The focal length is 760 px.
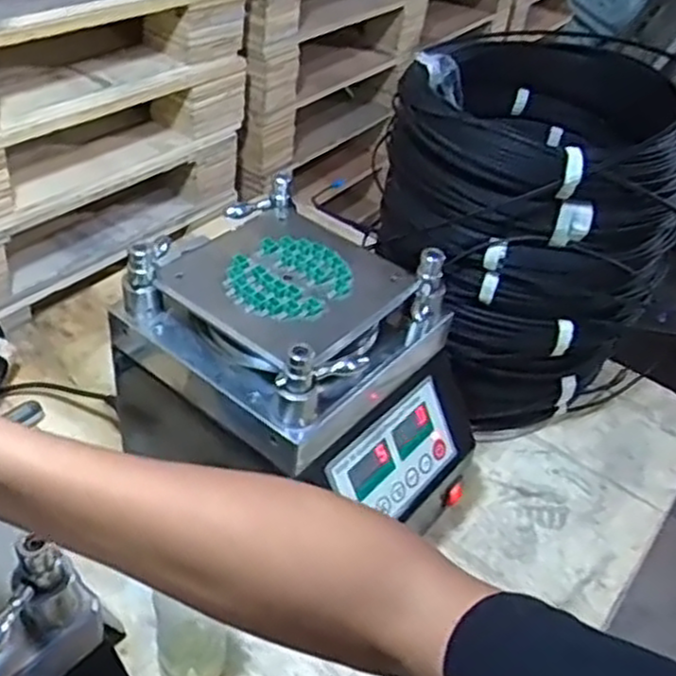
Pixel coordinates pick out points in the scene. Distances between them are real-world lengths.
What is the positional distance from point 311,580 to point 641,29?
1376mm

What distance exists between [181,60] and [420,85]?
501mm

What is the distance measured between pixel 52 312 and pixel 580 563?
708 millimetres

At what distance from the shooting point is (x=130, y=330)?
65.0 centimetres

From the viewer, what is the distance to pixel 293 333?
601 mm

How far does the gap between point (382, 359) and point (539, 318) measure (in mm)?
234

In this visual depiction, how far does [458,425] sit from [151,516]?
0.43m

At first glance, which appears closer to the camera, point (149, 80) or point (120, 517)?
point (120, 517)

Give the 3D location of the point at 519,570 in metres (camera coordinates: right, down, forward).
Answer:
(0.187, 0.240, 0.795)

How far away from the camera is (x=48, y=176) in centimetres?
107.6

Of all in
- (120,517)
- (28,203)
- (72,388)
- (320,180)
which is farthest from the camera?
(320,180)

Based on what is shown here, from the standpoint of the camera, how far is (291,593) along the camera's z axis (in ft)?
1.14

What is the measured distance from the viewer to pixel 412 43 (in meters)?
1.59

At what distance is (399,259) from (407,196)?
3.47 inches

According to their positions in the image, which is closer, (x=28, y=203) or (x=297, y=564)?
(x=297, y=564)

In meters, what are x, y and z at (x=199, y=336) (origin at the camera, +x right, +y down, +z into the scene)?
(-0.114, -0.002, 0.622)

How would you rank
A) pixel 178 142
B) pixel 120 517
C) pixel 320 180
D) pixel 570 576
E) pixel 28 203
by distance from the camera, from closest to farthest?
pixel 120 517, pixel 570 576, pixel 28 203, pixel 178 142, pixel 320 180

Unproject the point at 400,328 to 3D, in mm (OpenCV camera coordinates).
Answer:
(57, -9, 705)

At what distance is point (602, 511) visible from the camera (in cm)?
85.3

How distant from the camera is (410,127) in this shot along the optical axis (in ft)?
2.54

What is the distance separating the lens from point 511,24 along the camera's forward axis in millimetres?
1941

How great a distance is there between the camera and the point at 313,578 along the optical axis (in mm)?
342

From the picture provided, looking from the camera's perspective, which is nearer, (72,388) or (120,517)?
(120,517)
